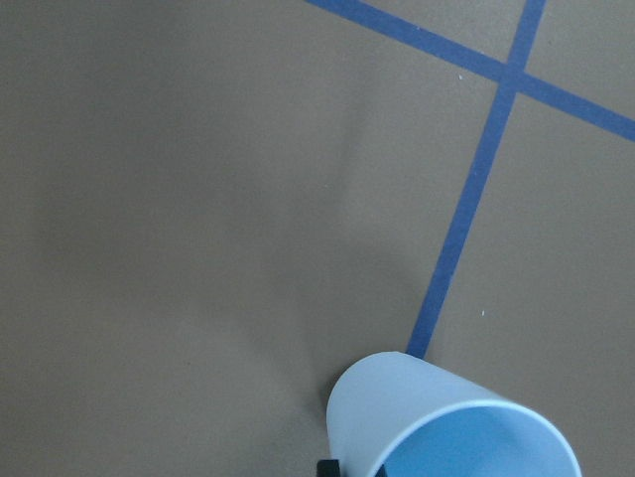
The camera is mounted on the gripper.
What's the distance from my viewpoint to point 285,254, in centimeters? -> 21.1 centimeters
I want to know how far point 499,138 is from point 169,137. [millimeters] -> 154 millimeters
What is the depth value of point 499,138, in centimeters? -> 22.3 centimeters
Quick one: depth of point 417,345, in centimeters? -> 22.2 centimeters
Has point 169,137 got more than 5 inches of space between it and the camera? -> yes
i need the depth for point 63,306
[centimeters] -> 19.9 centimeters
